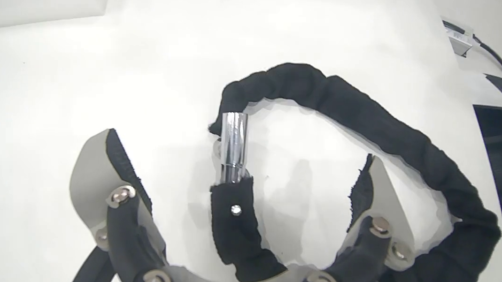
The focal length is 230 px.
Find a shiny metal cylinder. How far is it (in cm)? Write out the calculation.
Location: (233, 135)
Edges: (232, 182), (234, 112)
Size in the image = √((234 - 232)² + (182 - 112)²) = 70 px
Actual size ≈ 4.7 cm
Distance from the camera = focal length × actual size / size in the image = 230 × 4.7 / 70 = 15.4 cm
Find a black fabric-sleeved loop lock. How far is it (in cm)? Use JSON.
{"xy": [448, 271], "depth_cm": 13.4}
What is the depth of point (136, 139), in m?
0.190
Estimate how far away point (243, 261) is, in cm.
13.6
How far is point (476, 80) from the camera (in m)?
0.570
